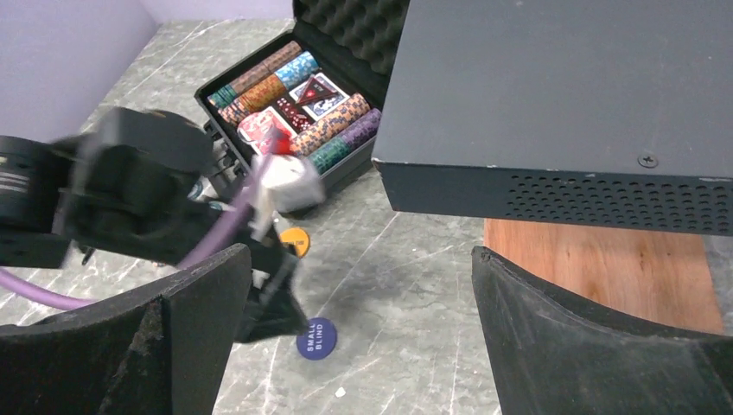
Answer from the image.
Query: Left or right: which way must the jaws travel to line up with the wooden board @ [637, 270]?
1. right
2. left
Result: 1
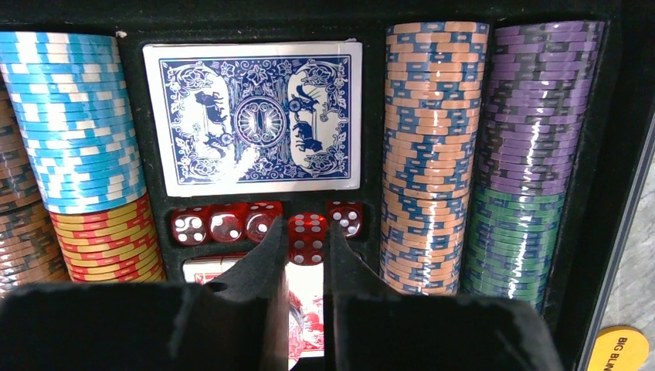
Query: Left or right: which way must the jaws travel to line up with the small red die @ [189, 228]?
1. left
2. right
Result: 1
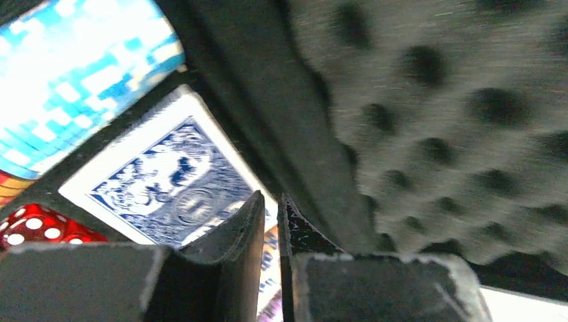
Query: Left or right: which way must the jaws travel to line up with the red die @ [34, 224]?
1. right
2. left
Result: 2
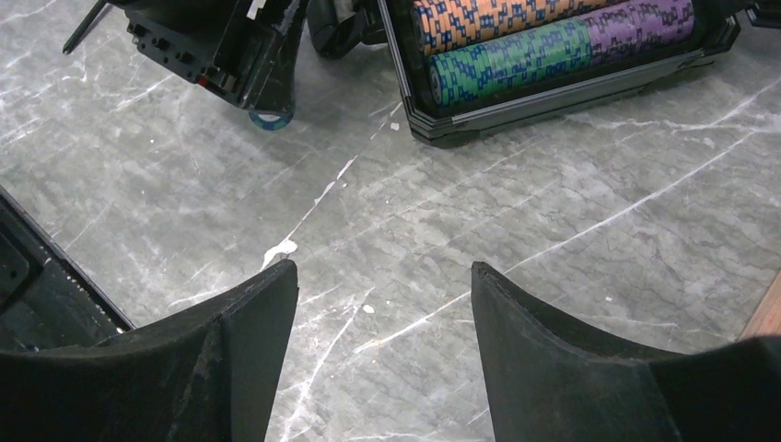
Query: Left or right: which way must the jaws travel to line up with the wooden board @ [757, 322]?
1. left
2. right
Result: 2
